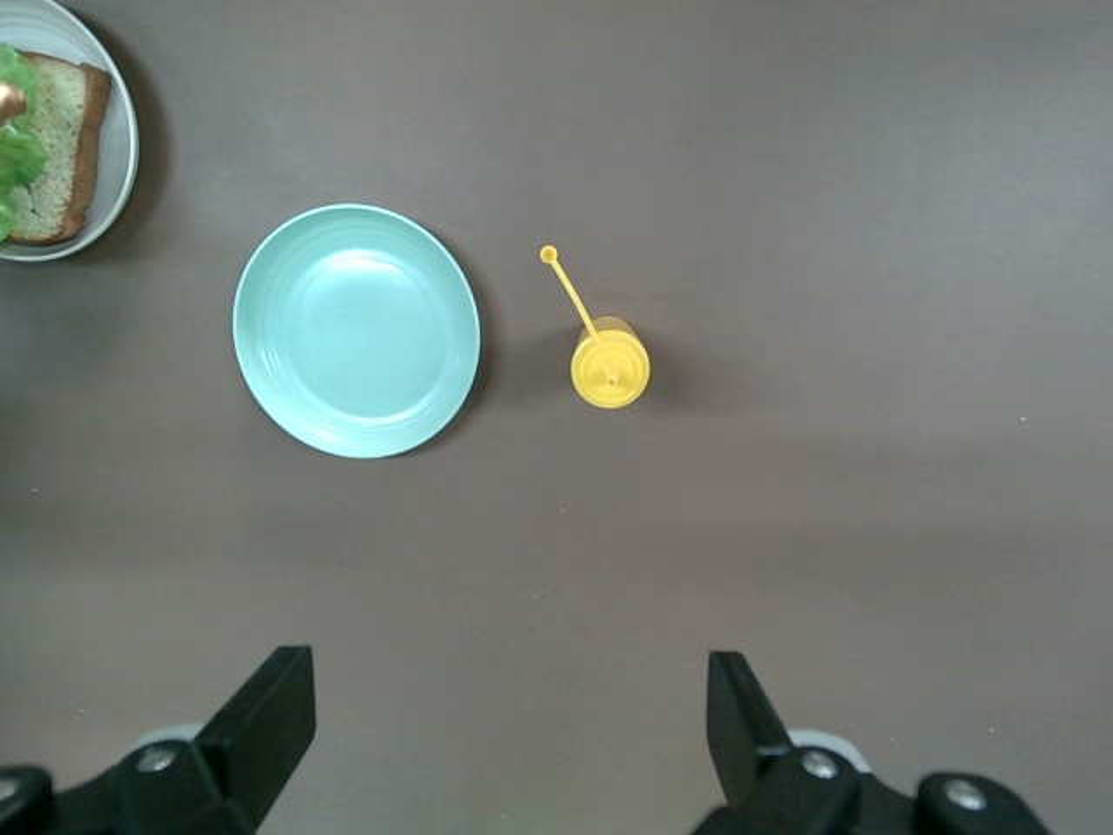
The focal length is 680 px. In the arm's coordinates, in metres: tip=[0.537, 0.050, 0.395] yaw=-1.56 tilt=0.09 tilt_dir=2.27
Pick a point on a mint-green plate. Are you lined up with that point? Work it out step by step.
Mint-green plate: pixel (353, 313)
Going straight down, the gripper lands at: (574, 410)
Error right in the picture ≈ -0.179 m
Error up in the picture ≈ 0.080 m
Picture right, in the arm's axes = (cos(yaw), sin(yaw)) = (cos(-1.56), sin(-1.56)) = (0.011, -1.000)
Picture up, in the arm's axes = (-sin(yaw), cos(yaw)) = (1.000, 0.011)
Move = error right × picture right + error up × picture up = -0.179 × (0.011, -1.000) + 0.080 × (1.000, 0.011) = (0.078, 0.180) m
New position = tip + move = (0.537, 0.050) + (0.078, 0.180) = (0.615, 0.230) m
Distance to move = √(0.078² + 0.180²) = 0.196 m
Lined up (within 0.02 m)? 0.196 ≥ 0.02, so no
